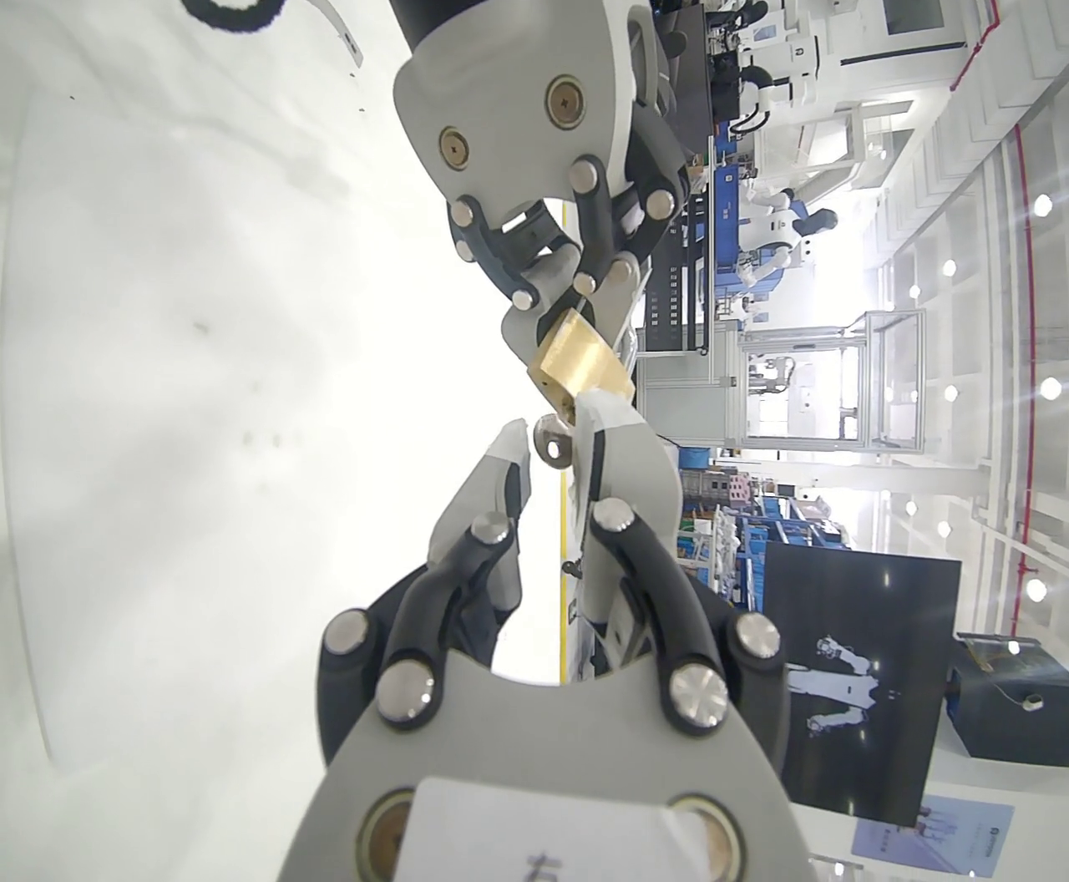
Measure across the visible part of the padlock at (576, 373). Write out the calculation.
Real size ≈ 3.2 cm
Edge pixels: (547, 398), (609, 347)
Size in the image = √((609 − 547)² + (398 − 347)²) = 80 px
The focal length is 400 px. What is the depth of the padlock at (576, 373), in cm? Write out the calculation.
Distance = focal length × real size / size in the image = 400 × 3.2 / 80 = 16.0 cm
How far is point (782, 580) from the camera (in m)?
1.93
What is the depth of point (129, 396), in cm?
17.1
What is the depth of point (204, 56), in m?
0.19
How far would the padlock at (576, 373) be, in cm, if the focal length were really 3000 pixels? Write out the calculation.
Distance = focal length × real size / size in the image = 3000 × 3.2 / 80 = 120.0 cm
